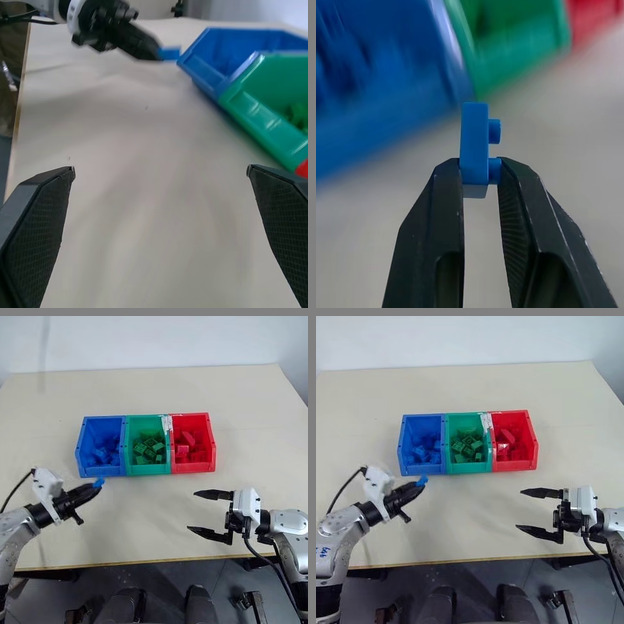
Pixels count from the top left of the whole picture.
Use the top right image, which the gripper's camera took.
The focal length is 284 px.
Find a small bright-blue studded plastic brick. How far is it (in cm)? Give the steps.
Position in the image: (477, 147)
Edges: (480, 103), (480, 198)
Size in the image = 198 - 103 = 95 px
Physical size ≈ 3.4 cm
Depth = focal length × physical size / size in the image = 284 × 3.4 / 95 = 10.2 cm
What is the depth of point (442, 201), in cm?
7.0
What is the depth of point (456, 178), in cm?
7.9
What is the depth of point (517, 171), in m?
0.084
